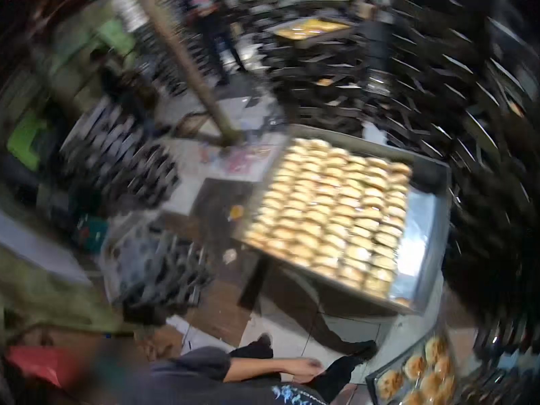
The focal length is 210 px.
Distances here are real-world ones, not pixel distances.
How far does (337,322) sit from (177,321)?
1090 millimetres

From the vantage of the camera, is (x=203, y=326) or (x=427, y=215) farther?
(x=203, y=326)

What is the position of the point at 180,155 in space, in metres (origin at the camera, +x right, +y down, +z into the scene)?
(-0.934, -0.495, 2.022)

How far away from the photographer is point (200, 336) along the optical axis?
1.147 meters

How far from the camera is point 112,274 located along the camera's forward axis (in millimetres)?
936

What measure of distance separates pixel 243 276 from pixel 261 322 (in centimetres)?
32.9

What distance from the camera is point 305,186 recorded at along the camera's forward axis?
0.778 meters

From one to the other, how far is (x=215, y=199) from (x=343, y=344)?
4.658 feet

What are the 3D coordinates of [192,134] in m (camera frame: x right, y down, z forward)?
(-0.940, -0.837, 2.371)

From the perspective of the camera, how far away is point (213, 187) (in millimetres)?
1786

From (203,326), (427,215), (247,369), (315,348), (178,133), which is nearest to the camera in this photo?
(247,369)

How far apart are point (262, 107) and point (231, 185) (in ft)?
3.354

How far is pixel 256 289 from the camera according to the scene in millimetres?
1247

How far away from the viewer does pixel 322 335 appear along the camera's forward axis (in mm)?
1022

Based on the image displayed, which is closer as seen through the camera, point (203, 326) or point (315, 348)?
point (315, 348)

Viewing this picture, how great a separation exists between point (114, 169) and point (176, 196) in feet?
2.140

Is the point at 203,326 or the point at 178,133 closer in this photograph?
the point at 203,326

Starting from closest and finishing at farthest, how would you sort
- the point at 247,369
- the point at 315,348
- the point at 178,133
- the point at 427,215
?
the point at 247,369
the point at 427,215
the point at 315,348
the point at 178,133

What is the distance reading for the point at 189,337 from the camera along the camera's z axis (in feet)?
3.802

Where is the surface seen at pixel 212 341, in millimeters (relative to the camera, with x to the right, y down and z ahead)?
(-359, 894, 1100)

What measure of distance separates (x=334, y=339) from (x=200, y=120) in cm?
260.6

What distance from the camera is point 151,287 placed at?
94.8 cm

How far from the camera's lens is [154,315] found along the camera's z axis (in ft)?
3.672
